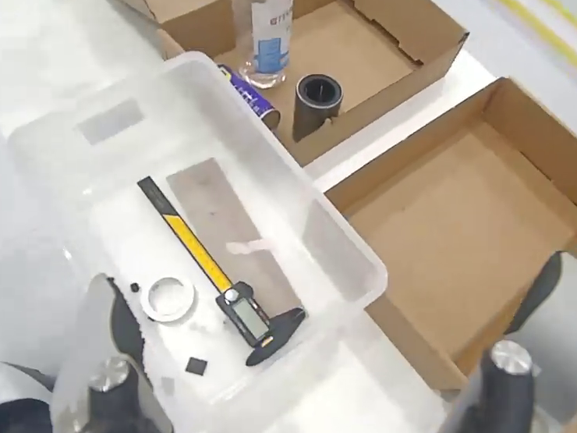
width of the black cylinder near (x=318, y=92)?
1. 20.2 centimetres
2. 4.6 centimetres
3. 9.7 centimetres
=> 2. 4.6 centimetres
